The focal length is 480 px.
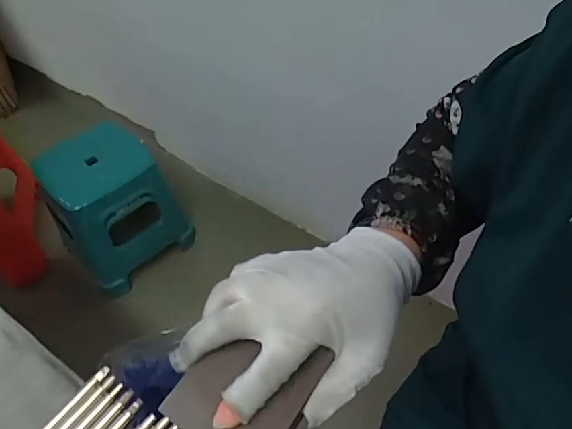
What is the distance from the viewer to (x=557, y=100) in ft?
0.757

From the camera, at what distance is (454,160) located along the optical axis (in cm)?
33.0

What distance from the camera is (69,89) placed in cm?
174.4

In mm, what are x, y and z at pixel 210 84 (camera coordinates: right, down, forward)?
(-178, -307, 1125)

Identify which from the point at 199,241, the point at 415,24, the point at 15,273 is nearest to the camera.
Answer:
the point at 415,24

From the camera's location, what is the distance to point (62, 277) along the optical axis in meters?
1.199

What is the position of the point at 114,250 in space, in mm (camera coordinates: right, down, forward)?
(-410, 86, 1142)

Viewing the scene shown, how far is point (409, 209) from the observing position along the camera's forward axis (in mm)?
321

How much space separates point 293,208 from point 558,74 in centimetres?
105.7

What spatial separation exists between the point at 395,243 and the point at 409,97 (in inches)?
29.21

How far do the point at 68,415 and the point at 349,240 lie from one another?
8.16 inches

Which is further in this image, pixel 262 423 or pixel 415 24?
pixel 415 24

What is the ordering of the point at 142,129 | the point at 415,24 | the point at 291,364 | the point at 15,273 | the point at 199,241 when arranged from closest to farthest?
the point at 291,364 < the point at 415,24 < the point at 15,273 < the point at 199,241 < the point at 142,129

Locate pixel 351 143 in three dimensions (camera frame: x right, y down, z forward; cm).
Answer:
(14.4, -15.5, 104.8)

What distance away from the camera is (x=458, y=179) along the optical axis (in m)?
0.330

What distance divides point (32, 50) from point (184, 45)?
100.0cm

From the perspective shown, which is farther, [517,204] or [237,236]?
[237,236]

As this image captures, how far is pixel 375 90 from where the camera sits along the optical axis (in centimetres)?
91.6

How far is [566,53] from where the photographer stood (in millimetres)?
223

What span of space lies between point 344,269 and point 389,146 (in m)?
0.816

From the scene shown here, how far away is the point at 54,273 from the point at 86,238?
0.543 feet

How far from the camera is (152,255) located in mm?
1240

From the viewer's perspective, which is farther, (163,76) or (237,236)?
(237,236)
